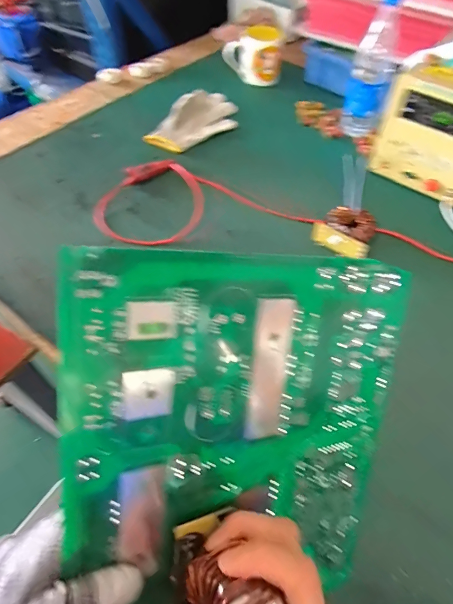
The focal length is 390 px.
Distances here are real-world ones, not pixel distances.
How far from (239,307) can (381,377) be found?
0.143 metres

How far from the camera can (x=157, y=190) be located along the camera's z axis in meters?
0.632

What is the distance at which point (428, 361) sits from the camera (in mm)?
660

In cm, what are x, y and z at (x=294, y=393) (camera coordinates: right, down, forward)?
(4.4, 6.0, 24.8)

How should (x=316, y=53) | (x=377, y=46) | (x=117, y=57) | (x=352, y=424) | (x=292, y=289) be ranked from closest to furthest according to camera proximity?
(x=292, y=289)
(x=352, y=424)
(x=377, y=46)
(x=316, y=53)
(x=117, y=57)

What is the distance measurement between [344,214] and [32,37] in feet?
3.847

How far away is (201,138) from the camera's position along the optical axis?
745mm

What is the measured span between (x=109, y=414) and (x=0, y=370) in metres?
0.334

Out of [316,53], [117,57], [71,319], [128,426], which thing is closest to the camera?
[71,319]

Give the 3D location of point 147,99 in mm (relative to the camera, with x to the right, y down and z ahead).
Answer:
(-164, -421, 819)

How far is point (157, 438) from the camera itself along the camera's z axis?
21.3 centimetres

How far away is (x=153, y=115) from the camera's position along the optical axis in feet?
2.594

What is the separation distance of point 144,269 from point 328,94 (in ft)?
2.982

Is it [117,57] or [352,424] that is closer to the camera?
[352,424]

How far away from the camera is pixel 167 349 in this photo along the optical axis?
7.92 inches

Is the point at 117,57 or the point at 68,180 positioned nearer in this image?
the point at 68,180

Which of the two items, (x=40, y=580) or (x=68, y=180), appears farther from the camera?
(x=68, y=180)

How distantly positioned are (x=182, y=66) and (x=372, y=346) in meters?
0.889

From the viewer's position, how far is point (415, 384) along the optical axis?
66.5 cm

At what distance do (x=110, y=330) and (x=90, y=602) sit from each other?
0.464ft

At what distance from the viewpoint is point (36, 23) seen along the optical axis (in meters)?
1.172

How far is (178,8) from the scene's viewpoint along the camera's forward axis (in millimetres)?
1143

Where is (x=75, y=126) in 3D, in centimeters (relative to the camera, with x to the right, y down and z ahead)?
(-29.3, -34.2, 77.4)
